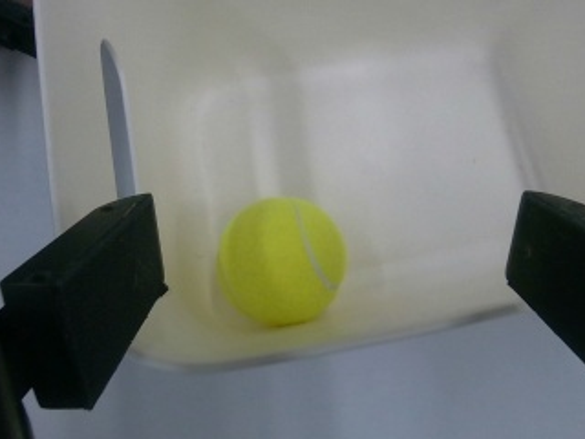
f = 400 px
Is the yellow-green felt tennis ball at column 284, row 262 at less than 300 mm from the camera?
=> Yes.
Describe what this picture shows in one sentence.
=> A yellow-green tennis ball sits inside a cream-coloured bin on a pale grey surface, with black gripper jaws on the left and right.
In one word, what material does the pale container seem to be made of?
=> Plastic
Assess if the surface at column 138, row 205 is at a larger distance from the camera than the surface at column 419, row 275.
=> No.
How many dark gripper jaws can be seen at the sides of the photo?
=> There are two dark gripper jaws.
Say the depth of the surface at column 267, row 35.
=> 242 mm.
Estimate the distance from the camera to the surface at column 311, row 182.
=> 258 mm.
